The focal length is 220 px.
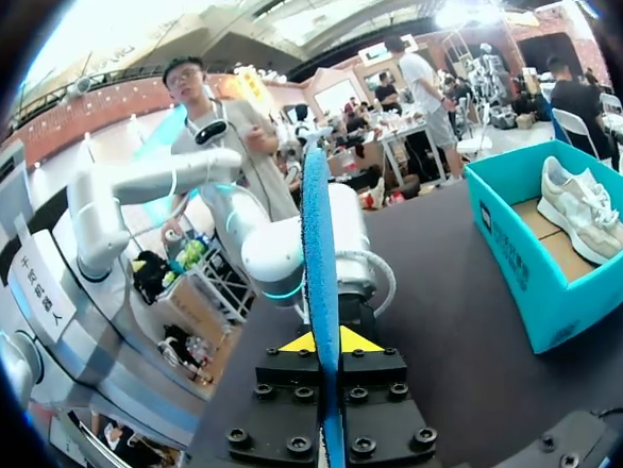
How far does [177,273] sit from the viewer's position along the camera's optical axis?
185.6cm

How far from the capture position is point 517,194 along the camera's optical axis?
35.6 cm

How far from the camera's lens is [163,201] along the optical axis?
5.217 ft

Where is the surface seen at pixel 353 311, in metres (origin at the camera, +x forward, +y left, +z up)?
(0.253, -0.049, -0.092)

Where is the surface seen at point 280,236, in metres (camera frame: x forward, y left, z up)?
(0.349, 0.049, -0.004)

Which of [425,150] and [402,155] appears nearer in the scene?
[425,150]

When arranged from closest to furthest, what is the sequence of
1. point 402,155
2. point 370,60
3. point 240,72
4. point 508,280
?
point 508,280 → point 402,155 → point 240,72 → point 370,60

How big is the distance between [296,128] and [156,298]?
2597 millimetres

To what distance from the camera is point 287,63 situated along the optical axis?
17.590 ft

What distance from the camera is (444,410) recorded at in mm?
179

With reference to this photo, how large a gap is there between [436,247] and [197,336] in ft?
7.200

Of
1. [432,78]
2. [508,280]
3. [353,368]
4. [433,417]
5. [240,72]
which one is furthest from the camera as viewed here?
[240,72]

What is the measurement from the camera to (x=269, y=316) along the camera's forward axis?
1.865 ft

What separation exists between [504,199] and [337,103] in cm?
666.7

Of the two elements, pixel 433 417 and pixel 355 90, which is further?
pixel 355 90

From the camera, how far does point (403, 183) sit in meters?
2.325

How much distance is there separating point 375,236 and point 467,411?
0.504 meters

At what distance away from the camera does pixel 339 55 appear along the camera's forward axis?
5190 millimetres

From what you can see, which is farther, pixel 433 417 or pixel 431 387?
pixel 431 387

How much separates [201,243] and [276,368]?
2.167 metres

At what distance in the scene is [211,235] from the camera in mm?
2122

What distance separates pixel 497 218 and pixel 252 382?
0.562m

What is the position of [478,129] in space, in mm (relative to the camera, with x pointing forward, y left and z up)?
(2596, -2662, 1780)
